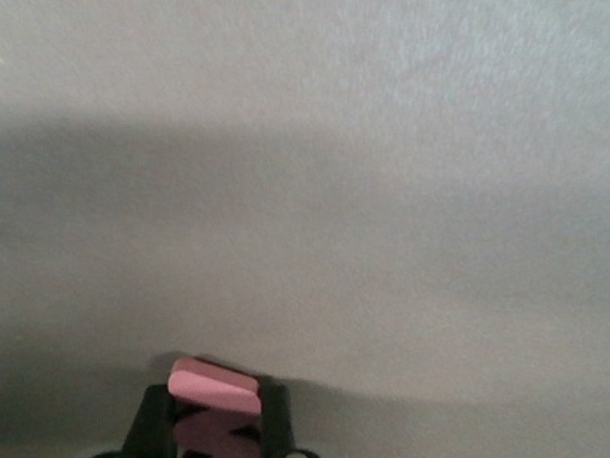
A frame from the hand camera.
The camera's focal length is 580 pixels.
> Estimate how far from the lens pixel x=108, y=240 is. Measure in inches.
6.0 inches
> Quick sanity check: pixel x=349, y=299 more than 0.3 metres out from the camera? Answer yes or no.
No
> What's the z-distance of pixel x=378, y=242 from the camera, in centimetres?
15.6 centimetres
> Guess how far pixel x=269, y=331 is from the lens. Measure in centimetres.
16.0 centimetres
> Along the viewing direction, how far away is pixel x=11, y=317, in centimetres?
15.5 centimetres
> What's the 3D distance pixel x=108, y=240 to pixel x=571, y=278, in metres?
0.125 metres
